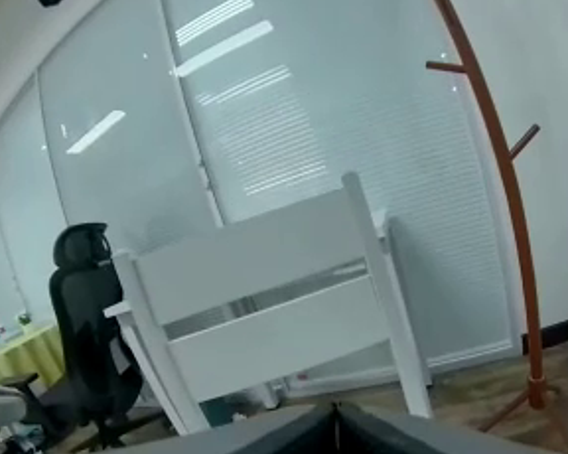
pixel 227,42/pixel 496,166 farther from lens ... pixel 227,42
pixel 131,133 depth value ... 138 cm
farther from camera (pixel 411,87 vs pixel 215,68) ... pixel 215,68
camera depth of pixel 482,395 ... 83 cm
